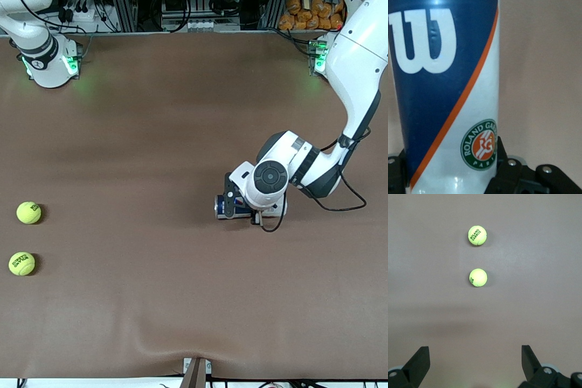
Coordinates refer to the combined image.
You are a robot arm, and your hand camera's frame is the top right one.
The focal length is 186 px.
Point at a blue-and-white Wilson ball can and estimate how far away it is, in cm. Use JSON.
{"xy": [445, 88], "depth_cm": 8.9}
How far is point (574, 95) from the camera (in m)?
0.19
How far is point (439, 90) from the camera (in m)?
0.09
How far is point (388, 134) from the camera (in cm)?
17.2
